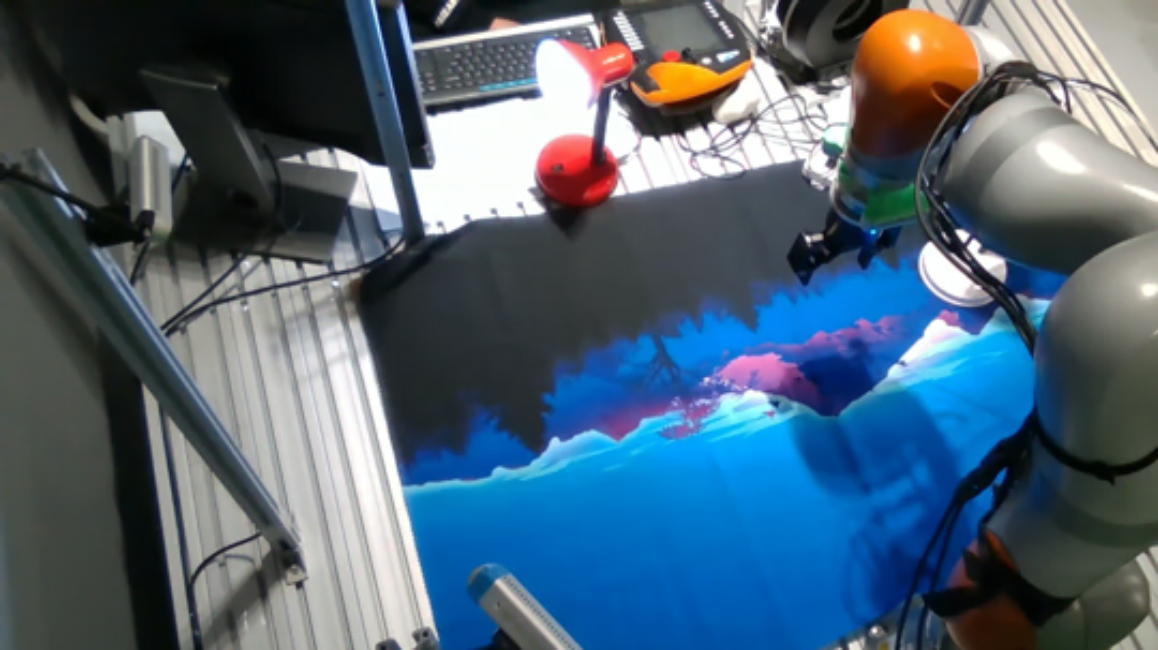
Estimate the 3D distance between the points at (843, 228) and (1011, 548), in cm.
46.2
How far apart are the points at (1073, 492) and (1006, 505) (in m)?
0.10
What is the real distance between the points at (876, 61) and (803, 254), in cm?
31.8
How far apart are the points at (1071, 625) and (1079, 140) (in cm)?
45.1
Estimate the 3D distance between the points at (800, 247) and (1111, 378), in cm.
59.1
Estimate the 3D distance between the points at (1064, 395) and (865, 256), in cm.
61.0
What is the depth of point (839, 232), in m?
1.22
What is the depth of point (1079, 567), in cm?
88.1
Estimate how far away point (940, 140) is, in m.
1.02
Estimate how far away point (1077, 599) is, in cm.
90.4
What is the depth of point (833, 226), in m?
1.22
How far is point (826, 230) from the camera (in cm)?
123.7
